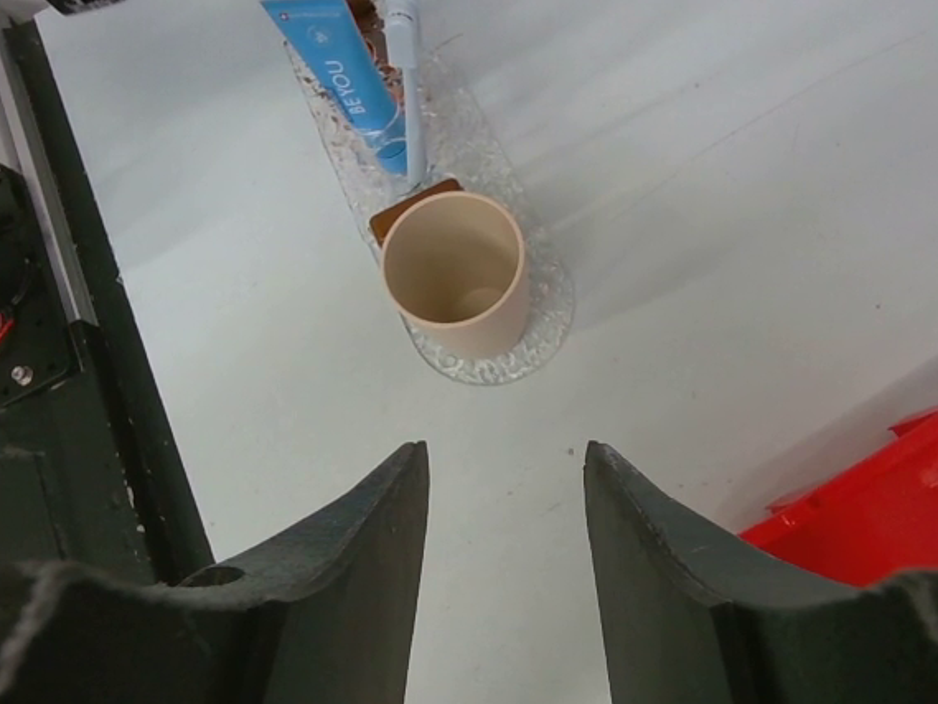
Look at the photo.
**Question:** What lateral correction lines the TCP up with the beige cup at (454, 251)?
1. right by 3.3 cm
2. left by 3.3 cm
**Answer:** 2

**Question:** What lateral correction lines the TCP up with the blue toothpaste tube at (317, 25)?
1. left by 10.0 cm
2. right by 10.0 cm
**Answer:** 1

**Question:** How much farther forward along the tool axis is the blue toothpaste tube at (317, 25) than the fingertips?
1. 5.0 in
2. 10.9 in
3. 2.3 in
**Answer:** 2

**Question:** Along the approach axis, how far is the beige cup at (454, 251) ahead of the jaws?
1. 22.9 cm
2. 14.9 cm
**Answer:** 1

